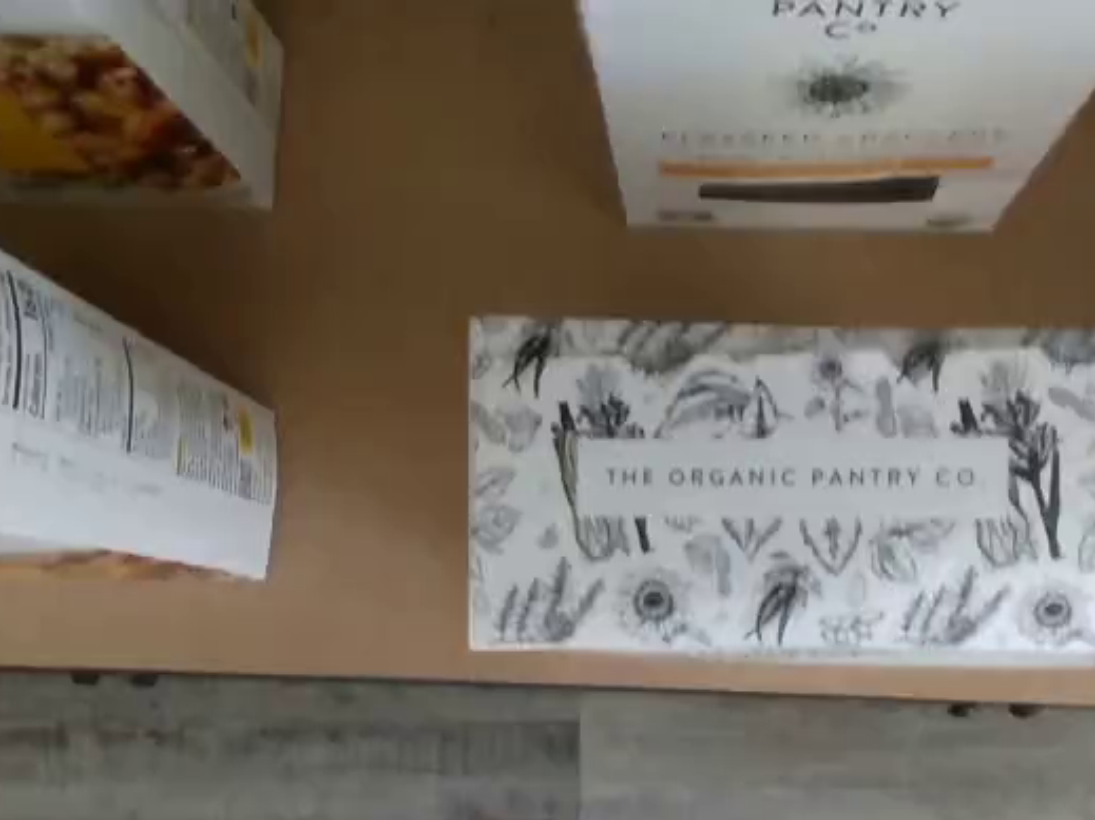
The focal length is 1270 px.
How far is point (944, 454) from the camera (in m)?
0.226
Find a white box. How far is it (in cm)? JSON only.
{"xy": [760, 114], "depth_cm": 32.6}
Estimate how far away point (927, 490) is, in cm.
22.6
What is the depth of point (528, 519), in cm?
23.7
